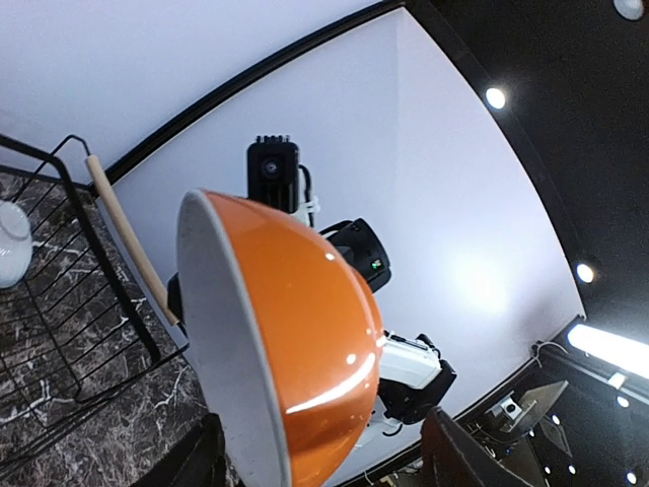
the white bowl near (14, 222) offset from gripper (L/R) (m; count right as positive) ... -0.367
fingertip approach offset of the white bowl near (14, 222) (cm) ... 22.9
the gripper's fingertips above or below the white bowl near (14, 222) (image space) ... below
